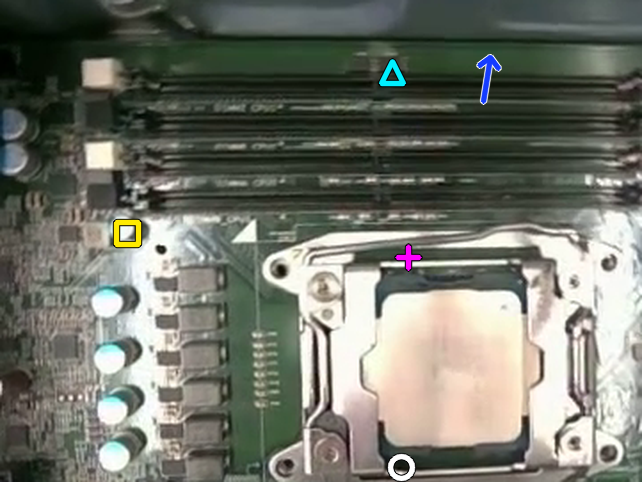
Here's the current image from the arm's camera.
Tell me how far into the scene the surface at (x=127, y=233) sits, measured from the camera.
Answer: The depth is 8 in.
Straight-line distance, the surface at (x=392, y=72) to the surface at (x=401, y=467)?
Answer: Close to 4 in.
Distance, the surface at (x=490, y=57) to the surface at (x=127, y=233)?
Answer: approx 4 in
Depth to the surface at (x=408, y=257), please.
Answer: It's about 8 in away.
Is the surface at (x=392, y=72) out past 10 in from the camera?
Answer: No.
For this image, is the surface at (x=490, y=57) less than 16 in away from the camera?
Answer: Yes.
